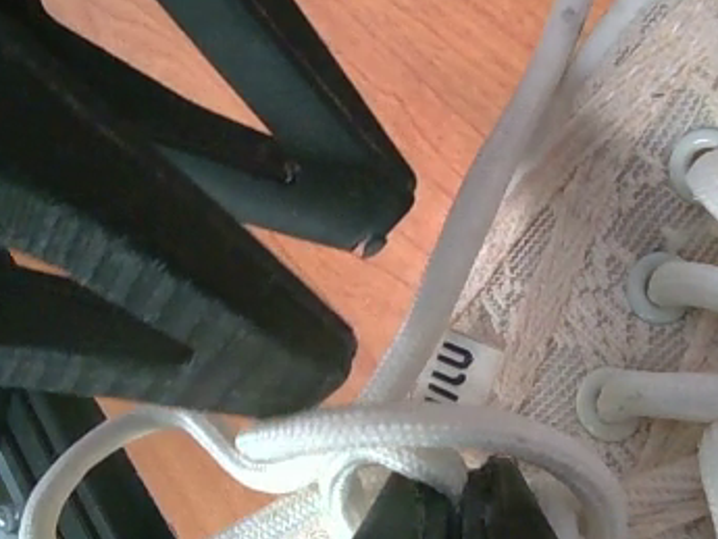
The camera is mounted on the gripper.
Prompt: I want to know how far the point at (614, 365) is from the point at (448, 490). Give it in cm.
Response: Approx. 3.0cm

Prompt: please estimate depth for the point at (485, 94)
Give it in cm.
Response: Approx. 17.1cm

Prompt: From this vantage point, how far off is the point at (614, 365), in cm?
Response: Approx. 10.0cm

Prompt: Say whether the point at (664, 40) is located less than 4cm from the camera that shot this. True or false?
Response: False

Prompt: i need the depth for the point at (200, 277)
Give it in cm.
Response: Approx. 7.6cm

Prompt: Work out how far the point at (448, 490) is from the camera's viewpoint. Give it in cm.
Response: Approx. 8.2cm

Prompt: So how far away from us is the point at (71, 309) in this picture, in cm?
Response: Approx. 9.2cm

